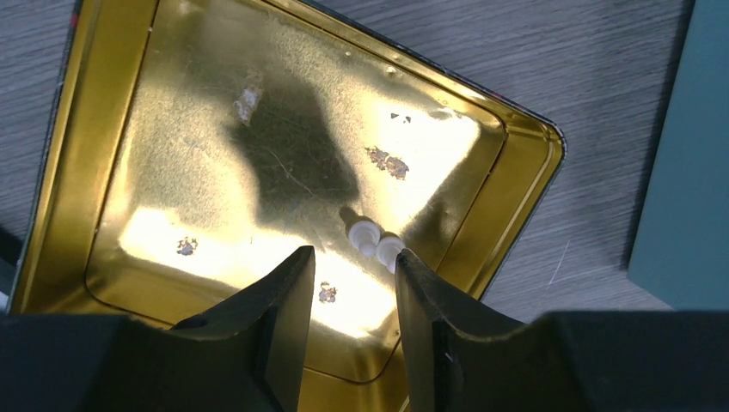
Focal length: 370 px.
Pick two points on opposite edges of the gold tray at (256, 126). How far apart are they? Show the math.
True size: about 16.8 cm
Edge pixels: (55, 120), (495, 271)
Size in pixels = sqrt((495 - 55)^2 + (271 - 120)^2) = 465 px
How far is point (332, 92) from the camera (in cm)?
17.2
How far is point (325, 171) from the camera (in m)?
0.182
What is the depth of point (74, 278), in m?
0.179
